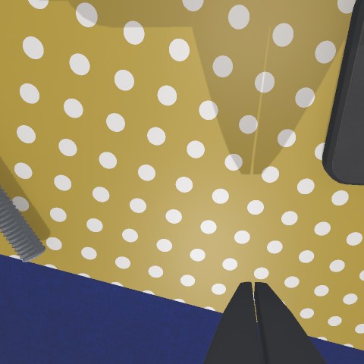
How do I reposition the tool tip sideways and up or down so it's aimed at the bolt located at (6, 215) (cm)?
9.7 left, 1.1 up
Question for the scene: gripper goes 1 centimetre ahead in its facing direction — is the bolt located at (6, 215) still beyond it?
yes
